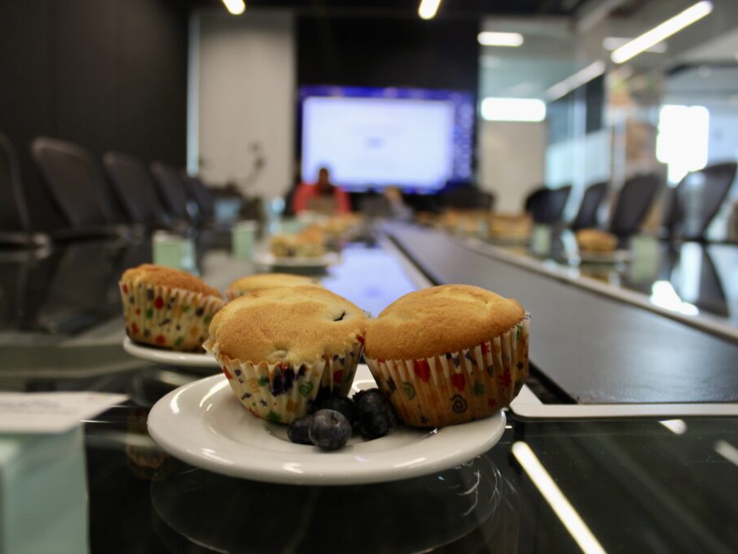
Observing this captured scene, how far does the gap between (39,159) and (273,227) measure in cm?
164

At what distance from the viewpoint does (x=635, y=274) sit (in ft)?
6.27

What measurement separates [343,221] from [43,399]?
12.5 ft

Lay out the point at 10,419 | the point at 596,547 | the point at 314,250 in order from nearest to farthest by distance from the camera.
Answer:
the point at 10,419, the point at 596,547, the point at 314,250

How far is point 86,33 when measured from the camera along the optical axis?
686 cm

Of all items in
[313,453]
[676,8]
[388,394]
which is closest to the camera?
[313,453]

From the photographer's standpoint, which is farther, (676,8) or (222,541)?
(676,8)

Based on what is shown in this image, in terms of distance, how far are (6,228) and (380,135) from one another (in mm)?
7180

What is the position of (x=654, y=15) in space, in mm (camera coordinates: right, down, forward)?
(3998, -3668, 9403)

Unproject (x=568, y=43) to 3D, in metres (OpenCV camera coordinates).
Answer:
(3.28, -3.83, 11.04)

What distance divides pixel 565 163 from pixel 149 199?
32.7ft

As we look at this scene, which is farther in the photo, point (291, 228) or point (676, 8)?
point (676, 8)

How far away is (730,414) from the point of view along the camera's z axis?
55 cm

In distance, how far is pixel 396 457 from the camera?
394 mm

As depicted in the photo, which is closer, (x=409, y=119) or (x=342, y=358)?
(x=342, y=358)

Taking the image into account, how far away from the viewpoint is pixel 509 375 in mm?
519

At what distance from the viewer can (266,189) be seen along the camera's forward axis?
1010cm

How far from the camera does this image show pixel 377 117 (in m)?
9.95

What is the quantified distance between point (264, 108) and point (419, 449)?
1005 cm

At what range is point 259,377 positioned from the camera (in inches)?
19.5

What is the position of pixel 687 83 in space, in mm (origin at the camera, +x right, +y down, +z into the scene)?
(5619, -3402, 11828)

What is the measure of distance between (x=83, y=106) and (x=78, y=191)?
3.32 m

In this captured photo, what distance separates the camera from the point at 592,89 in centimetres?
1171
